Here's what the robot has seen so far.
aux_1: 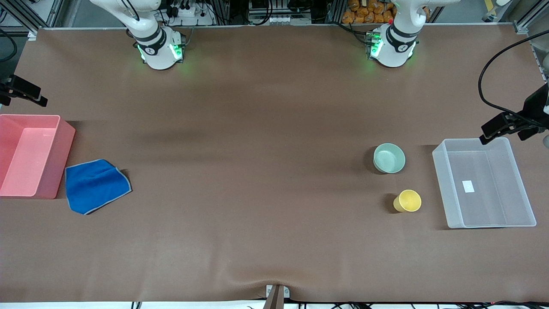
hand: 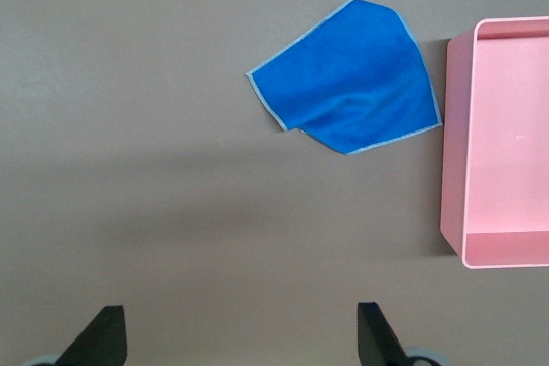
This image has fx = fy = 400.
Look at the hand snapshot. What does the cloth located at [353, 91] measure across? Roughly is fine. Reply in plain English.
About 228mm, judging by the image.
